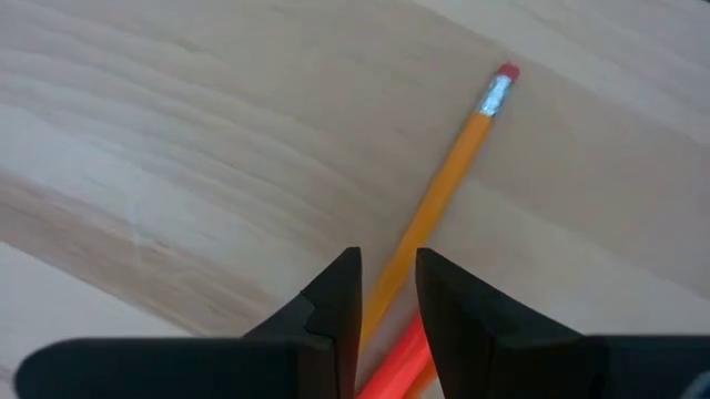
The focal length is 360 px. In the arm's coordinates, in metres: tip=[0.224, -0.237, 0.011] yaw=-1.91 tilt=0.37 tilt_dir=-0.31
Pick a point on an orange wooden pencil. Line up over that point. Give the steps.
Orange wooden pencil: at (449, 176)
Going straight down, the gripper lands at: (387, 258)
Error right in the picture ~ 0.021 m
Error up in the picture ~ 0.028 m
Picture right, in the arm's axes = (cos(yaw), sin(yaw)) = (cos(-1.91), sin(-1.91)) = (-0.333, -0.943)
Picture up, in the arm's axes = (-sin(yaw), cos(yaw)) = (0.943, -0.333)
Move = error right * picture right + error up * picture up = 0.021 * (-0.333, -0.943) + 0.028 * (0.943, -0.333) = (0.019, -0.029) m
New position = tip + move = (0.224, -0.237) + (0.019, -0.029) = (0.243, -0.266) m
Length of the move = sqrt(0.019**2 + (-0.029)**2) = 0.035 m
Already lined up (within 0.02 m)? 0.035 >= 0.02, so no
